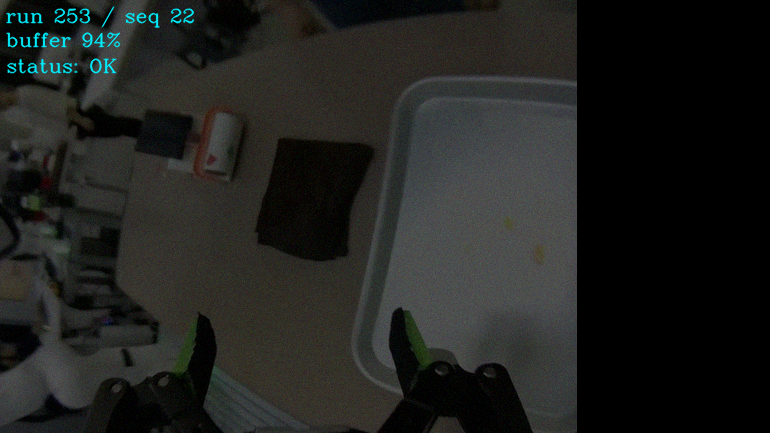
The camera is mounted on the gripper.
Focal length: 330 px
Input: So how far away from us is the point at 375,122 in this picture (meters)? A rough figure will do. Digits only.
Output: 0.41
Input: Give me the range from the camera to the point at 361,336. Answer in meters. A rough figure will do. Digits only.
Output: 0.35
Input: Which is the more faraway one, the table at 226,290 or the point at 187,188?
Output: point at 187,188
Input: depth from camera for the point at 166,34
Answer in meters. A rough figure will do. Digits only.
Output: 2.83
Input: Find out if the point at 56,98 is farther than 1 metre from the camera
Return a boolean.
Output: true
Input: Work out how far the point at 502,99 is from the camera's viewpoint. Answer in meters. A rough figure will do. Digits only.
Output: 0.30
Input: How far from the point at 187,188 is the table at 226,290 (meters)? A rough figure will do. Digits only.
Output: 0.25
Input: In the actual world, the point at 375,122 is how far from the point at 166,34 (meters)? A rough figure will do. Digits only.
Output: 3.32
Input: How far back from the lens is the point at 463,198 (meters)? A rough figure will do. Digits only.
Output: 0.32
